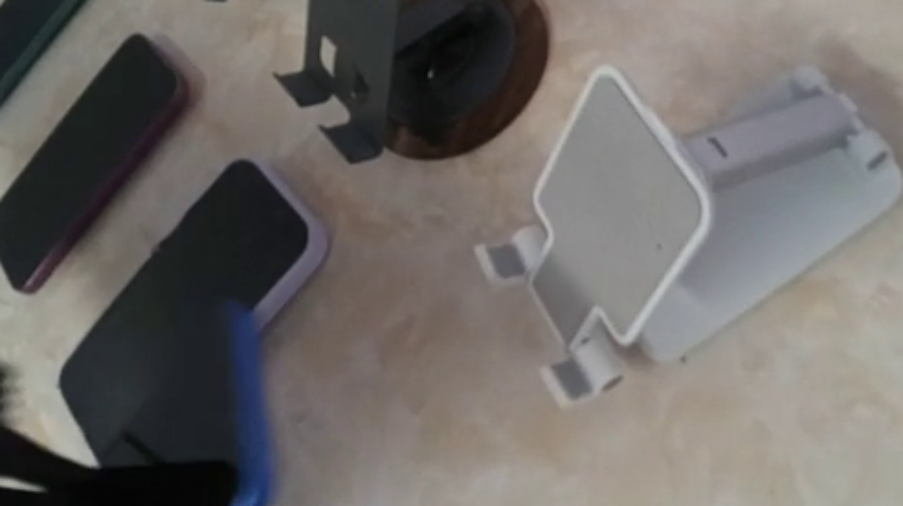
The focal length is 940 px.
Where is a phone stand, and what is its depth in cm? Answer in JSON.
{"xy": [665, 235], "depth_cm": 26.5}
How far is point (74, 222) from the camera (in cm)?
45.4
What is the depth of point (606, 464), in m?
0.32
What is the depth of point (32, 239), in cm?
46.3
